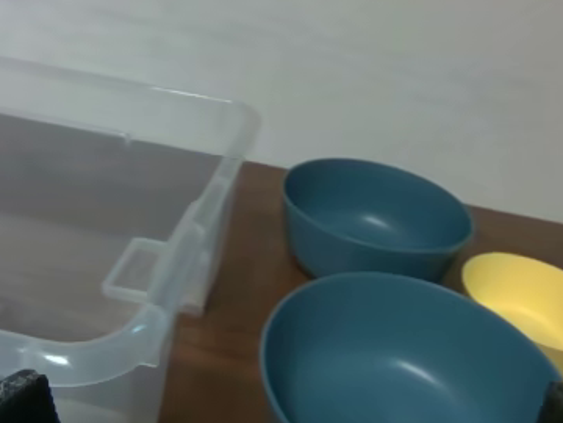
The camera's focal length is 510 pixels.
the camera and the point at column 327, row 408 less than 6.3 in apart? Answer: No
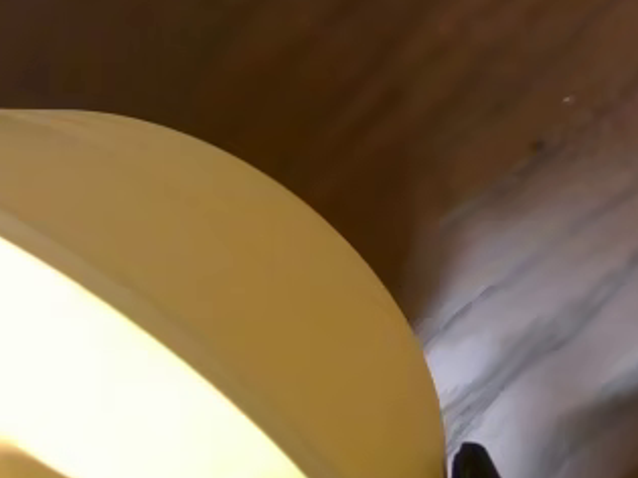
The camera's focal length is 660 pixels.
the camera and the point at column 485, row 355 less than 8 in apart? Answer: Yes
